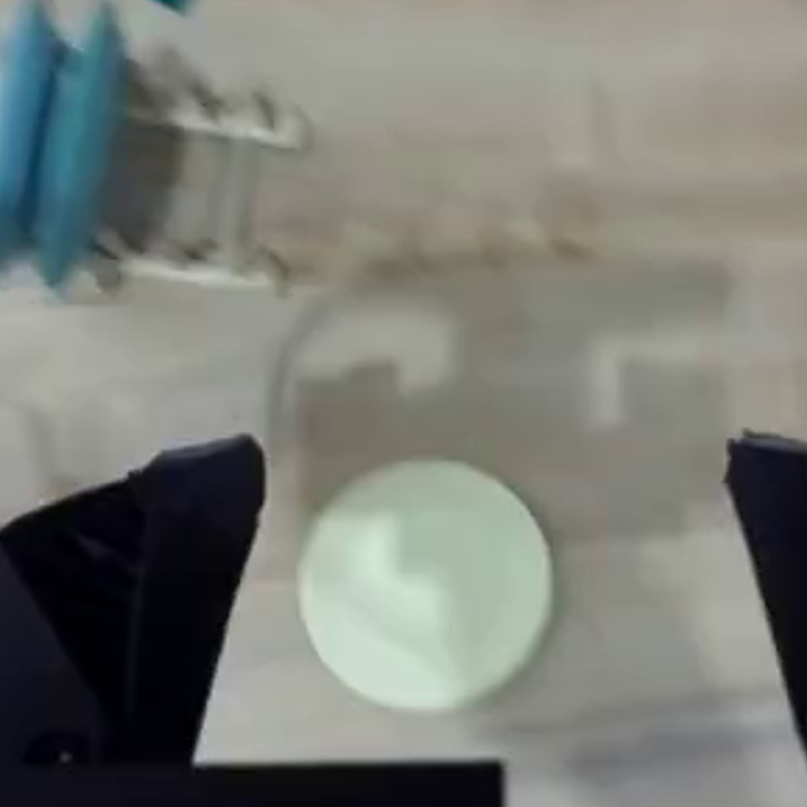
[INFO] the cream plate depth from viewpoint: 18.5in.
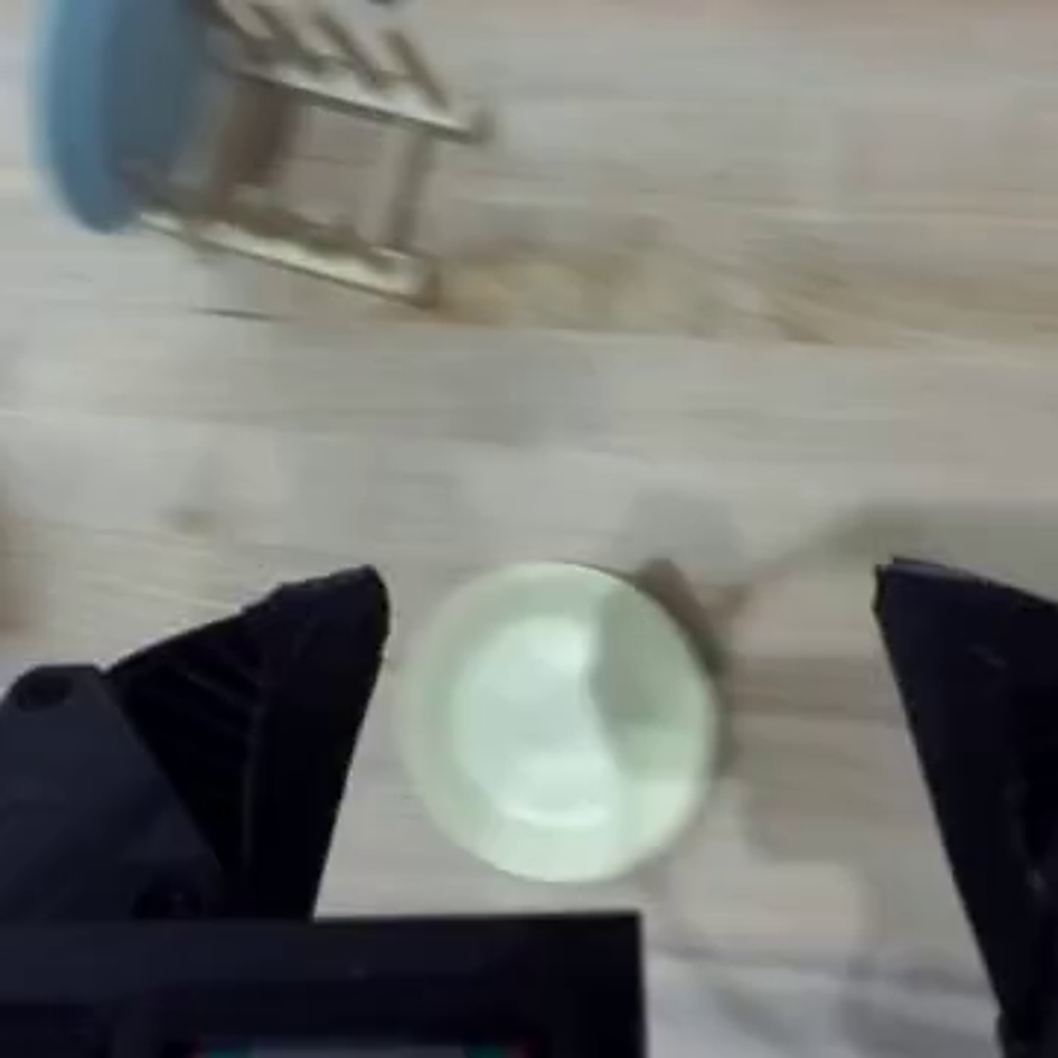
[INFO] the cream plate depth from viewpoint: 15.6in.
